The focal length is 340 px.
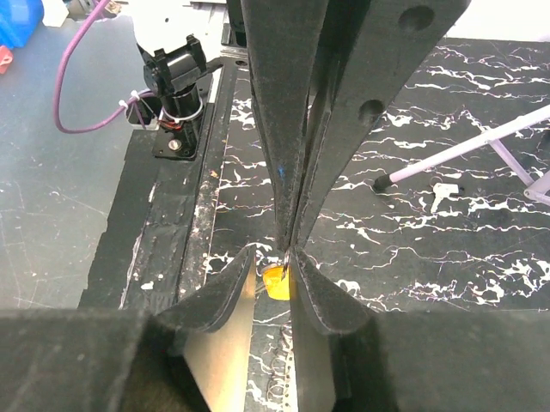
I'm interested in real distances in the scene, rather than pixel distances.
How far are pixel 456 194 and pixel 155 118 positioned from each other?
1.641 ft

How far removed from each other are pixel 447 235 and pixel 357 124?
0.430 m

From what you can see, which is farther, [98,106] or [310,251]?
[98,106]

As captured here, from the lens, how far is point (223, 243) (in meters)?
0.467

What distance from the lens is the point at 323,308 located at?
0.080 m

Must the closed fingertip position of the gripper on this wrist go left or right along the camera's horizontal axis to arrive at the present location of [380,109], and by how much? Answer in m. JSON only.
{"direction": "right", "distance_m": 0.035}

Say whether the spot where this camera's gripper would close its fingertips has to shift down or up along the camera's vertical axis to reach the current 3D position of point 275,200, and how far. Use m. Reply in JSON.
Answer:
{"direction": "up", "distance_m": 0.023}

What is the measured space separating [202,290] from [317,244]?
383 millimetres

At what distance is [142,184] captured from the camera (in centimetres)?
50.9

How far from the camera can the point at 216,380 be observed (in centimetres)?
6.0

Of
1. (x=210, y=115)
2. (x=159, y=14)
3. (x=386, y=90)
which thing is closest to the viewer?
(x=386, y=90)

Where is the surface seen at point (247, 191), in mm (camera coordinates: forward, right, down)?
(506, -41, -26)

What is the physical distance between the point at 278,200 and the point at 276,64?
5.6 centimetres

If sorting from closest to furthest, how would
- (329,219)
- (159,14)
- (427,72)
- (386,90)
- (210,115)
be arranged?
(386,90) < (159,14) < (329,219) < (210,115) < (427,72)

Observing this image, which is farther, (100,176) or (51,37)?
(51,37)

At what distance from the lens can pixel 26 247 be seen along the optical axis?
1.511ft

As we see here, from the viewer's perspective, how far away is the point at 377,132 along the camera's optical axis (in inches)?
22.21

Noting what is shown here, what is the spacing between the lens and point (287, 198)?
0.136 m

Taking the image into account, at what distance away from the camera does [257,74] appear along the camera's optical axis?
100 mm

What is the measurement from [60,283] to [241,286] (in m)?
0.442

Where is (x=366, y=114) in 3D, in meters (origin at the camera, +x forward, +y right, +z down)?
(0.110, 0.030, -0.031)

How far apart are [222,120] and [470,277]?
0.447m

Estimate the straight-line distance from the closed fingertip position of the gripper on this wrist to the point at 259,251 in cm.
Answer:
31.6

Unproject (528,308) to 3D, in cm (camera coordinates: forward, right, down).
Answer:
(43.0, 32.7, 12.8)

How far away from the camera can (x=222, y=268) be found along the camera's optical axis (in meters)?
0.451

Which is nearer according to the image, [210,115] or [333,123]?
[333,123]

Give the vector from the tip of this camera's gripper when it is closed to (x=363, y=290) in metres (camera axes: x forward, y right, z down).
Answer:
(0.289, 0.117, 0.086)
